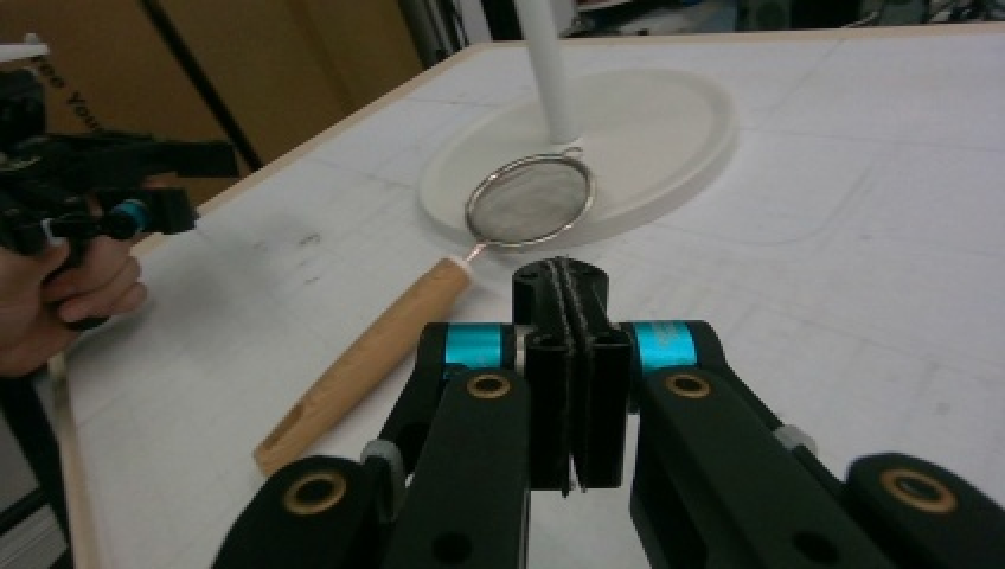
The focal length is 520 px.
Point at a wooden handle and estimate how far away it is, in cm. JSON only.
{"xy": [378, 349], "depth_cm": 22.4}
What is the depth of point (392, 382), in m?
0.234
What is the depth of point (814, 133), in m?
0.280
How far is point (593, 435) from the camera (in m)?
0.075
